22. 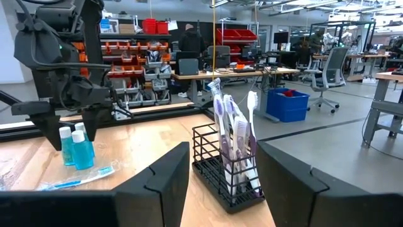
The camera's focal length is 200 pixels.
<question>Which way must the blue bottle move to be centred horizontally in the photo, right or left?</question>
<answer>right</answer>
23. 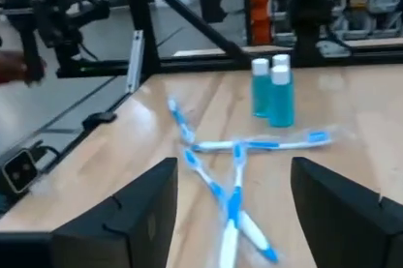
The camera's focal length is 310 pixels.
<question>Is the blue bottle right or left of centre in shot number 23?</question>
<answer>right</answer>
